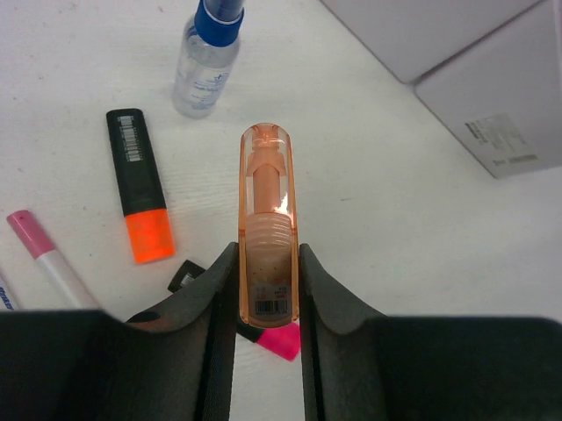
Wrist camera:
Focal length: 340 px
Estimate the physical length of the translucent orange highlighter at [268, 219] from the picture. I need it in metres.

0.081 metres

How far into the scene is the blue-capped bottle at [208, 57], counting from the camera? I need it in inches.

7.2 inches

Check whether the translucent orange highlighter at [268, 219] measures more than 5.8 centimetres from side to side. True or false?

False

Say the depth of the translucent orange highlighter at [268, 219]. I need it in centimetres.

13.6 centimetres

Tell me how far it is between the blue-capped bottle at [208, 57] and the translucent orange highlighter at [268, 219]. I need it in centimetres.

10.3 centimetres

